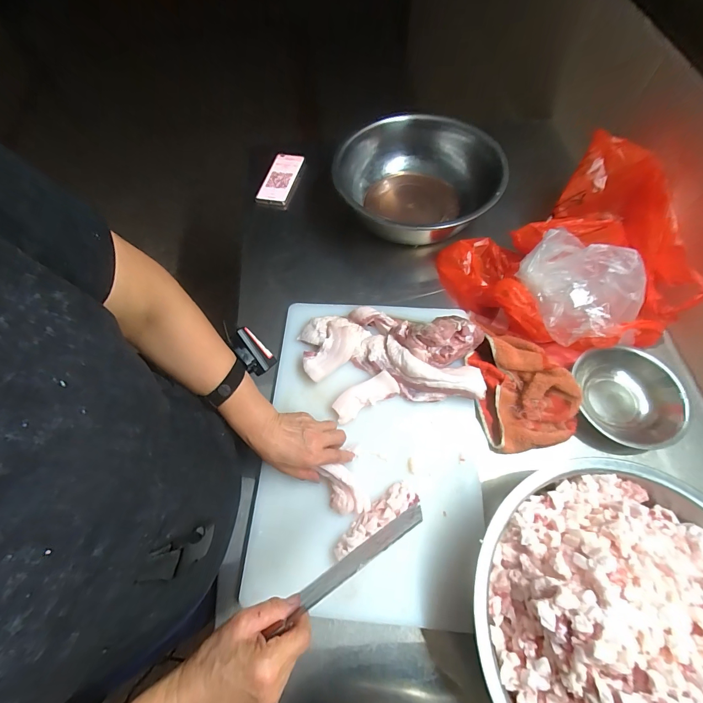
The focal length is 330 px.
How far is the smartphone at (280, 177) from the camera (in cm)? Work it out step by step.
Opposite edges: (288, 154), (269, 205)
True size across the view: about 13.0 cm
Size in the image = sqrt((288 - 269)^2 + (205 - 154)^2) = 54 px
Depth = focal length * true size / size in the image = 330 * 13.0 / 54 = 79.4 cm
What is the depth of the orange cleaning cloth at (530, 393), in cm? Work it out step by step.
Opposite edges: (514, 336), (514, 453)
True size across the view: about 18.7 cm
Size in the image = 453 - 336 = 117 px
Depth = focal length * true size / size in the image = 330 * 18.7 / 117 = 52.7 cm
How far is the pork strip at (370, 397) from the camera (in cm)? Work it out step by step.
Opposite edges: (335, 413), (394, 379)
True size across the view: about 11.3 cm
Size in the image = sqrt((394 - 335)^2 + (413 - 379)^2) = 68 px
Depth = focal length * true size / size in the image = 330 * 11.3 / 68 = 54.8 cm
